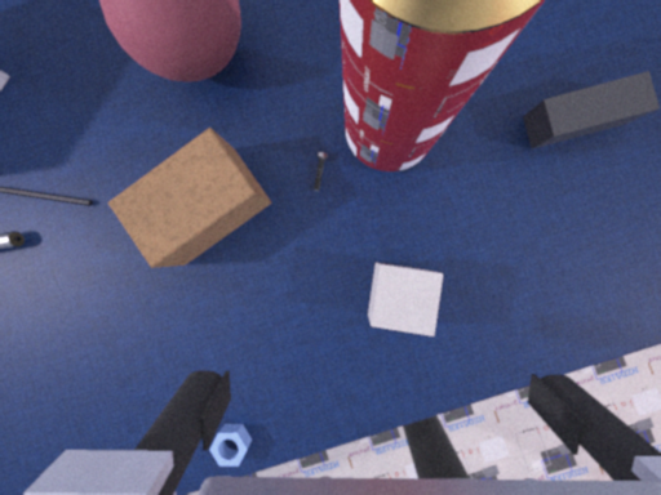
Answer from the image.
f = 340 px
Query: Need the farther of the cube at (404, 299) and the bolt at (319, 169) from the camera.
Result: bolt
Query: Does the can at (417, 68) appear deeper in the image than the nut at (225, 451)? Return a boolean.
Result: False
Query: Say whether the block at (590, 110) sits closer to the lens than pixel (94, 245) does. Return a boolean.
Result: True
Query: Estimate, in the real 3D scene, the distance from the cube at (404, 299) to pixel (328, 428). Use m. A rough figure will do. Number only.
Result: 0.10
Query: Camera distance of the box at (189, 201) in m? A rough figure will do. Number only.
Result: 0.17
